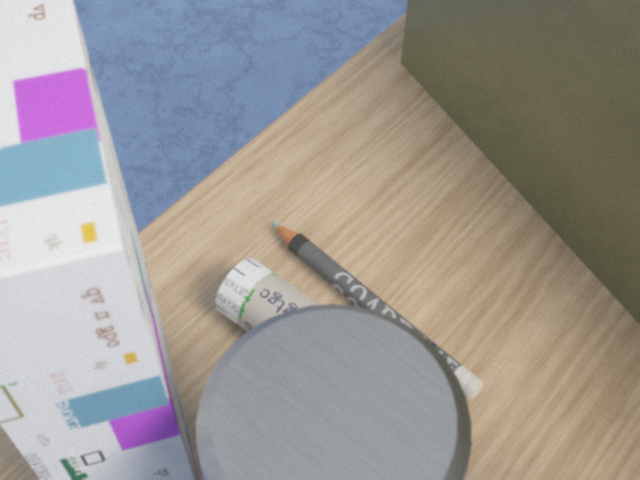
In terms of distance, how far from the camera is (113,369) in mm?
192

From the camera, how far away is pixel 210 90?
1.38m

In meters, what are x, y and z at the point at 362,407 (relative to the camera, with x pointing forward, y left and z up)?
(0.198, -0.010, -0.040)

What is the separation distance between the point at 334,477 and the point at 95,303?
0.217 ft

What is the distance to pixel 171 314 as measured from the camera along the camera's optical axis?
35.5 centimetres

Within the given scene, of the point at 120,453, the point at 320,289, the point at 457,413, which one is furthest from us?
the point at 320,289

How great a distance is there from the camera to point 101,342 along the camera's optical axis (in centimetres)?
18.2

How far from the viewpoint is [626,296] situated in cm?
35.4

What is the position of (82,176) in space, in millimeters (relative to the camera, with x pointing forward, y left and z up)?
(169, 48, 13)

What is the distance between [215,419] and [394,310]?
0.16 m

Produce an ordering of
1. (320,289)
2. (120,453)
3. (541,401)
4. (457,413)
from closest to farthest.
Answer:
(457,413)
(120,453)
(541,401)
(320,289)

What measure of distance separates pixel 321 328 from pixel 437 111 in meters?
0.24

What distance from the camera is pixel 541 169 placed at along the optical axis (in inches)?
14.65

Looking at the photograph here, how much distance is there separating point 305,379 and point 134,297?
0.05 m

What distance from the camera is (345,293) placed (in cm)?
35.4

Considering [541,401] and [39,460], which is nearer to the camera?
[39,460]

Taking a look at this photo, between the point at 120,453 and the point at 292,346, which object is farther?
the point at 120,453

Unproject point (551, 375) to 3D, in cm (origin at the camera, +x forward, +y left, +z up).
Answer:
(33.9, -9.4, -5.5)

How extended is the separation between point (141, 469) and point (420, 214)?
7.63 inches

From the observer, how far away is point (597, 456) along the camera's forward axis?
0.32m

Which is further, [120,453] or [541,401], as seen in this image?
[541,401]

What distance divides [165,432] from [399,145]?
0.23 metres

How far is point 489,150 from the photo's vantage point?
405 mm
